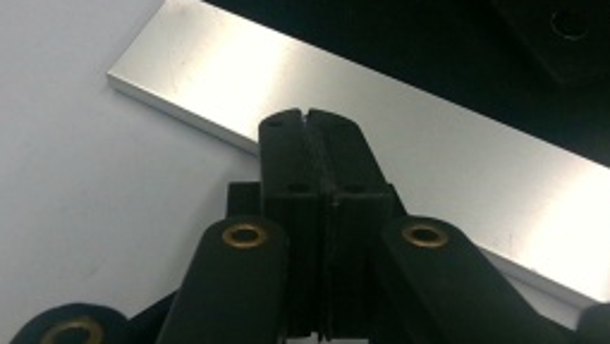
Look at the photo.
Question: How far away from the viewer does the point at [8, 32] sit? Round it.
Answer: About 5 inches.

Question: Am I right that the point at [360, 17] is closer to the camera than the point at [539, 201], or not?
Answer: No.

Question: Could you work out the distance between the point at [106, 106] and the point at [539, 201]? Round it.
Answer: About 4 inches.

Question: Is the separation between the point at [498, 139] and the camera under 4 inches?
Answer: No.

